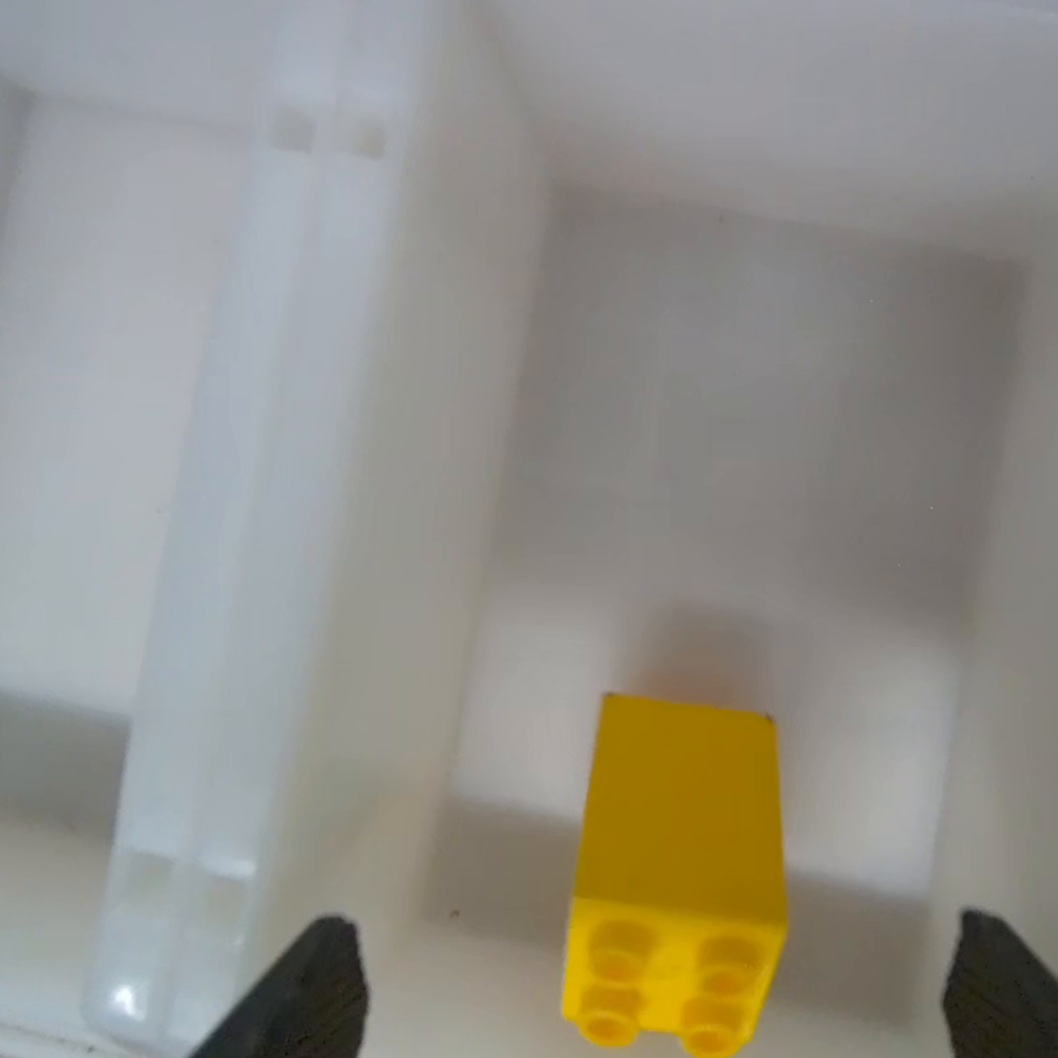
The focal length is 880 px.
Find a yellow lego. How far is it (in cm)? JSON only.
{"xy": [675, 928], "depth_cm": 12.8}
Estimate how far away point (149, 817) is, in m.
0.107
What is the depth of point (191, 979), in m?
0.105
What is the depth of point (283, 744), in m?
0.106
